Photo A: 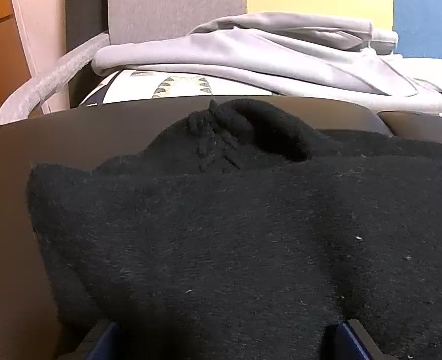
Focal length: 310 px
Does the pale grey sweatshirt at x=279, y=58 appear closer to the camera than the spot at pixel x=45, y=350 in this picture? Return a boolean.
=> False
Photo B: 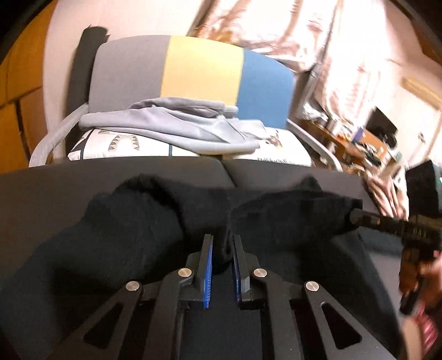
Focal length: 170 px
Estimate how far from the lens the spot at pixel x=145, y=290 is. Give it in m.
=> 0.068 m.
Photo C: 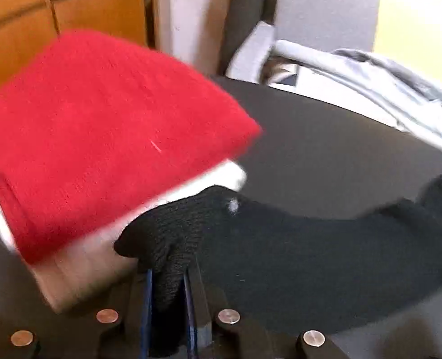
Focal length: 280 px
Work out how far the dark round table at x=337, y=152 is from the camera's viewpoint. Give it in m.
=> 0.437 m.
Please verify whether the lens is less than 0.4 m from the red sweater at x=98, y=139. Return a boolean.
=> True
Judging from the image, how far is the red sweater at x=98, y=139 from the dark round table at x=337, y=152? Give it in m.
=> 0.369 m.
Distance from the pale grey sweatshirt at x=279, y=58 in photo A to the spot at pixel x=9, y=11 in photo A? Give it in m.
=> 1.087 m.
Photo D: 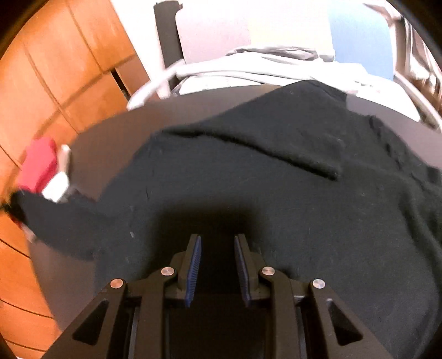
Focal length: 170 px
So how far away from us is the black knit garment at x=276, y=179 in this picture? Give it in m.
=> 0.162 m.
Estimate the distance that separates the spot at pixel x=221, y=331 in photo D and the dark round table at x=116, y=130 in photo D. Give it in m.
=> 0.466 m.
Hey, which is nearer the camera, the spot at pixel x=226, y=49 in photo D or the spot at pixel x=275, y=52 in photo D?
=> The spot at pixel x=275, y=52 in photo D.
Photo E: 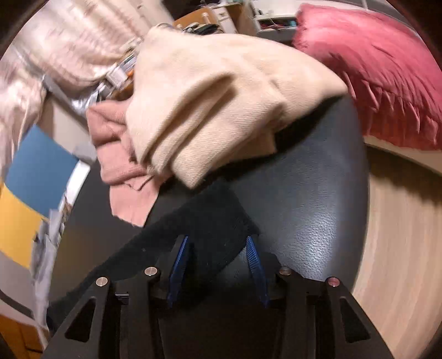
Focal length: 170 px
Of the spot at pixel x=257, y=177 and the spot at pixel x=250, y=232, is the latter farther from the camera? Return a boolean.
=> False
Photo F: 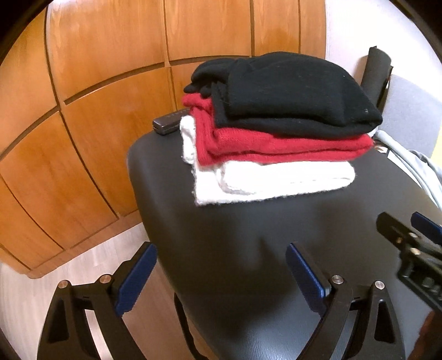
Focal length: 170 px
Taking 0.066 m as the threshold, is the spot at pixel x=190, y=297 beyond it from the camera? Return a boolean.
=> True
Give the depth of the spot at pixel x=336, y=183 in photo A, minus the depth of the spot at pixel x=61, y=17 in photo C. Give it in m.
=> -0.404 m.
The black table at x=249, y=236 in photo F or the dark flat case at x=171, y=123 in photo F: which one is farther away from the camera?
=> The dark flat case.
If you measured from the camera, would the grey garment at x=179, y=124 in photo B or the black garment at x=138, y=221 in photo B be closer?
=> The black garment.
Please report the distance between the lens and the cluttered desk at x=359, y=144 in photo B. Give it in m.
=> 1.374 m.
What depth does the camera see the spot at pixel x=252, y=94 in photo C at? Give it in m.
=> 0.533 m.
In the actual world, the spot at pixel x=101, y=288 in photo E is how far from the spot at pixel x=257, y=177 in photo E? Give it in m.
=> 0.152 m.
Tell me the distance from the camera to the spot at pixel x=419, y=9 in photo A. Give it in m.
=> 0.638 m.
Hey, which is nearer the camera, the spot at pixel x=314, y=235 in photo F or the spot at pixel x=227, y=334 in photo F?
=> The spot at pixel x=227, y=334 in photo F.
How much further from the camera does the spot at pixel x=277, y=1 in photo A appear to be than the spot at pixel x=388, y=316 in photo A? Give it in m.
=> 0.596 m.
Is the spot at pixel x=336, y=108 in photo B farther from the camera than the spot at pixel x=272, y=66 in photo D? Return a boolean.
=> True
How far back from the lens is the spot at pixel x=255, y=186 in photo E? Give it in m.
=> 0.159 m.
